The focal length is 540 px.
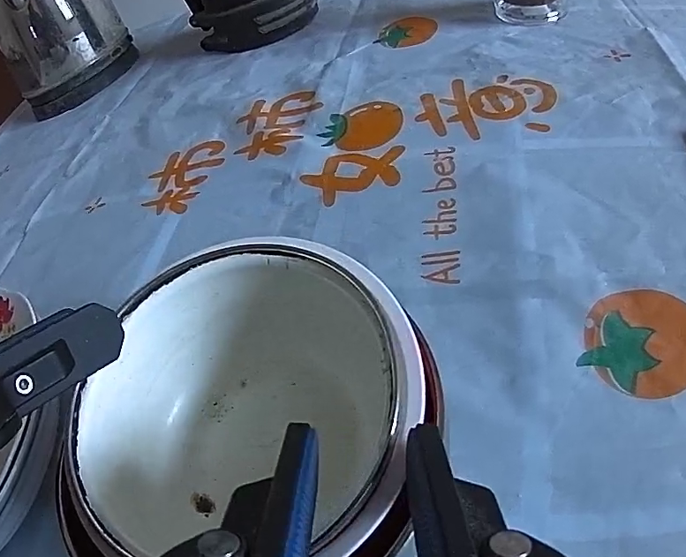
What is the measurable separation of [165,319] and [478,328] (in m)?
0.12

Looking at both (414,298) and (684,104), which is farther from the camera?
(684,104)

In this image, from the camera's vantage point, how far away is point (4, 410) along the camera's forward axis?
4.45 inches

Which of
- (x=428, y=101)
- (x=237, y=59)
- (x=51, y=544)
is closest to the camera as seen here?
(x=51, y=544)

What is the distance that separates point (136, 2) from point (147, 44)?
1513mm

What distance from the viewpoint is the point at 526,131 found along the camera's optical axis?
0.30m

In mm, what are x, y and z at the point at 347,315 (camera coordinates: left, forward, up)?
(-1, 162, -11)

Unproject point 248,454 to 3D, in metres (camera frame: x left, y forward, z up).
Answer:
(0.032, 0.175, -0.059)

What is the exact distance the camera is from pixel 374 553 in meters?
0.11

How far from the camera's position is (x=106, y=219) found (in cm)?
36.5

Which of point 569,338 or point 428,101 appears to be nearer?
point 569,338

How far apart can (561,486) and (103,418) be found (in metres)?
0.16

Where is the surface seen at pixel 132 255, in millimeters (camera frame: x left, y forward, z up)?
(133, 325, 15)

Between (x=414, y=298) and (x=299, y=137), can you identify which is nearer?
(x=414, y=298)

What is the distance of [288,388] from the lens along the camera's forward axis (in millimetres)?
178

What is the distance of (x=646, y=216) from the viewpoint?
23.5 cm

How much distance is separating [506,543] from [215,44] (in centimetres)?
55.4

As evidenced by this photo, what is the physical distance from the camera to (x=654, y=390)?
17.9 centimetres

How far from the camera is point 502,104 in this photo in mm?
324

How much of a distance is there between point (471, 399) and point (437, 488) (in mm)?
115

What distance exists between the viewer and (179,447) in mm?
176

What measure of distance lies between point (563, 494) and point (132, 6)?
2.22 metres

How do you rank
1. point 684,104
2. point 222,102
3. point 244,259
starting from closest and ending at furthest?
point 244,259
point 684,104
point 222,102
